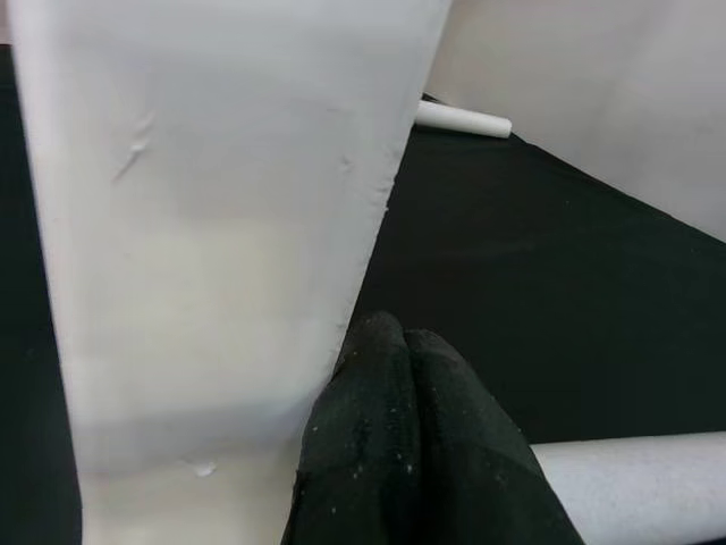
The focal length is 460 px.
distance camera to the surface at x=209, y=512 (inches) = 3.3
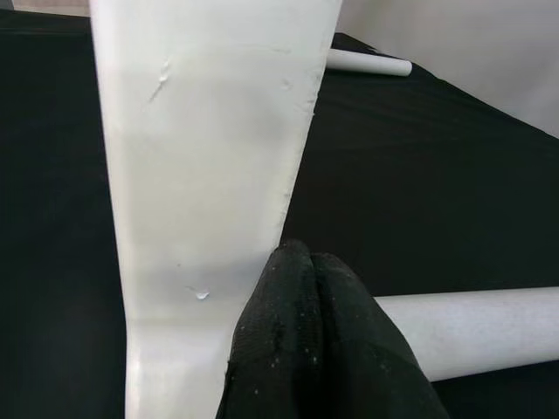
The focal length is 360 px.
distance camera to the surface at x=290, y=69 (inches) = 2.9
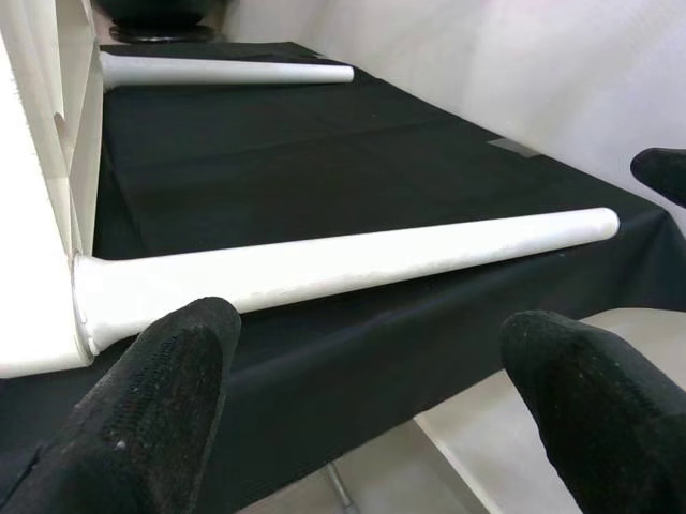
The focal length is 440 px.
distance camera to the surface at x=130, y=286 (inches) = 7.9
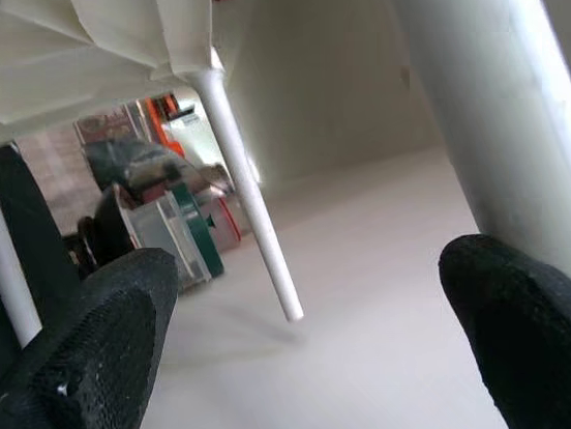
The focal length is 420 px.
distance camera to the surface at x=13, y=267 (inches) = 21.3
